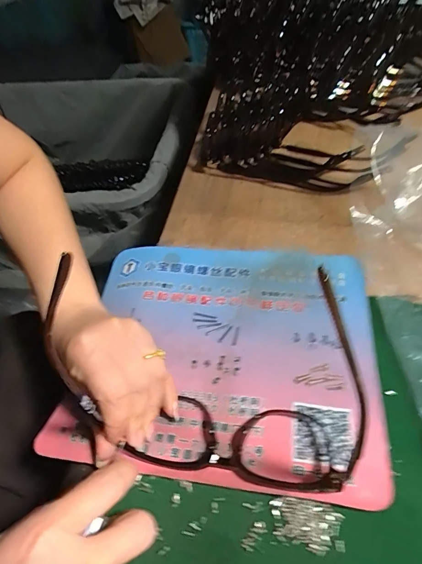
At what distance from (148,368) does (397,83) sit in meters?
0.520

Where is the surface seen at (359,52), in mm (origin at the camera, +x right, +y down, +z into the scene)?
(196, -304, 470)

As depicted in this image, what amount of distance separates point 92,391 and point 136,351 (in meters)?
0.040

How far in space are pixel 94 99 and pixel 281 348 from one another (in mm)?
896

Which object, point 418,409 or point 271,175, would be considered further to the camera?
point 271,175

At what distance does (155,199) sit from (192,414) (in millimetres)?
497

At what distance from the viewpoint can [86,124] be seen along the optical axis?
0.948 meters

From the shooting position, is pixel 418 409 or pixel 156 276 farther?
pixel 156 276

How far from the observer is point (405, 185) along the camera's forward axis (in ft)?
1.123

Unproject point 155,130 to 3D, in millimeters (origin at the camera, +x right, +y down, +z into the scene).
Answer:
(-137, -376, 880)

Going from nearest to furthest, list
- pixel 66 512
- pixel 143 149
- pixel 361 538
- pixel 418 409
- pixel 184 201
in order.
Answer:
pixel 66 512 < pixel 361 538 < pixel 418 409 < pixel 184 201 < pixel 143 149

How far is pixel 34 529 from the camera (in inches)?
6.44

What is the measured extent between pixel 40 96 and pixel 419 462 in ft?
3.624

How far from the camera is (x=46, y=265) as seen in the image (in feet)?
1.020

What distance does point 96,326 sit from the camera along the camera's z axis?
0.233 meters

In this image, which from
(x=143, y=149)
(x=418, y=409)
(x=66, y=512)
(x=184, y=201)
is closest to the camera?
(x=66, y=512)

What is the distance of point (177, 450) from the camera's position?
24.0 cm

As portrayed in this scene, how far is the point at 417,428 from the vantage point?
235 millimetres

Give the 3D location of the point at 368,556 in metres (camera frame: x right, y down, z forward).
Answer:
(0.088, 0.153, 0.198)

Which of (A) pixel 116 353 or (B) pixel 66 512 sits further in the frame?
(A) pixel 116 353

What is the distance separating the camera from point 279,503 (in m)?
0.217

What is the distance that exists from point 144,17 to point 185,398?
2.153 m

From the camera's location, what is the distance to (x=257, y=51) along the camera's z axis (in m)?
0.522
